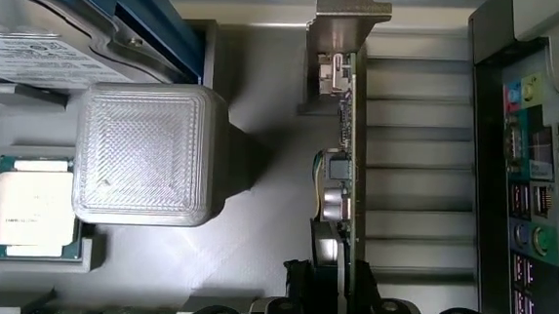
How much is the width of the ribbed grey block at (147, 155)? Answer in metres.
I'd estimate 0.030 m.
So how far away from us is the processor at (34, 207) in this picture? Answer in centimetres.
The processor at (34, 207) sits about 19.6 cm away.
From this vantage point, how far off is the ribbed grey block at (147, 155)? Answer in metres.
Approximately 0.074 m.
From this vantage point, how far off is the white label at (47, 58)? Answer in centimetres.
Estimated at 14.0 cm.
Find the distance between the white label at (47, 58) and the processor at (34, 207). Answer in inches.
3.8 in or so.
